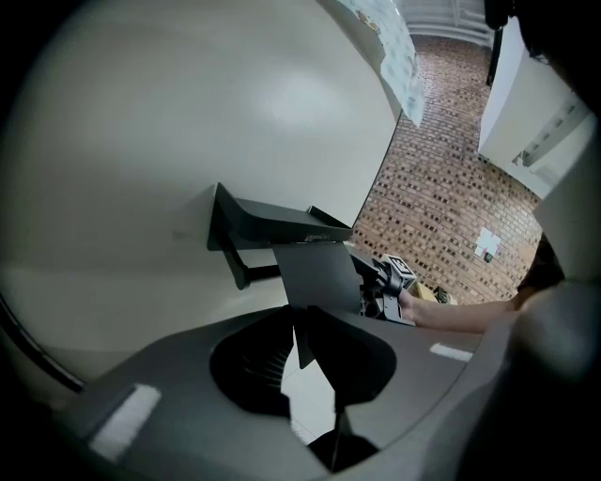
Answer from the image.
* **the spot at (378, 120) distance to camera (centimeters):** 27.2
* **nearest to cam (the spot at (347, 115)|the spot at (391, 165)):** spot at (347, 115)
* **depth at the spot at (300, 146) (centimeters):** 19.3
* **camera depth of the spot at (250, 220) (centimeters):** 9.7
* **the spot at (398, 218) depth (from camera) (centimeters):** 171.8
